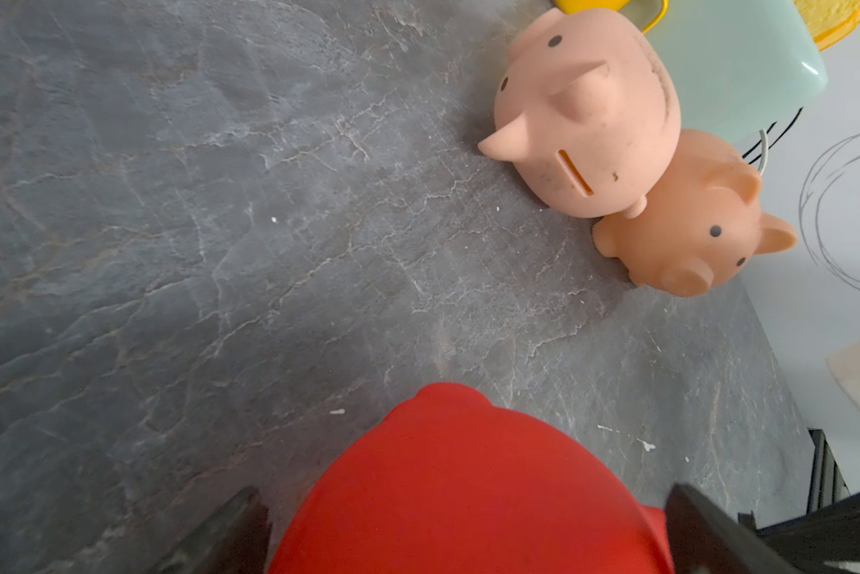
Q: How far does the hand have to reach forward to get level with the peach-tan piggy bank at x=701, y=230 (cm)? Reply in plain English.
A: Moving straight along its axis, the tool tip reaches the level of the peach-tan piggy bank at x=701, y=230 after 18.5 cm.
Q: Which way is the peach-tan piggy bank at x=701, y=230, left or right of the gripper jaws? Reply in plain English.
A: In this image, the peach-tan piggy bank at x=701, y=230 sits on the gripper's right.
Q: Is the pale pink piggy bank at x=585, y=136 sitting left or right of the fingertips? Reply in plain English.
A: In this image, the pale pink piggy bank at x=585, y=136 sits on the gripper's right.
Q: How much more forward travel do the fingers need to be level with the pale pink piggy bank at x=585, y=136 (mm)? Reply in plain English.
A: Looking down the gripper's axis, the fingertips are behind the pale pink piggy bank at x=585, y=136 by 164 mm.
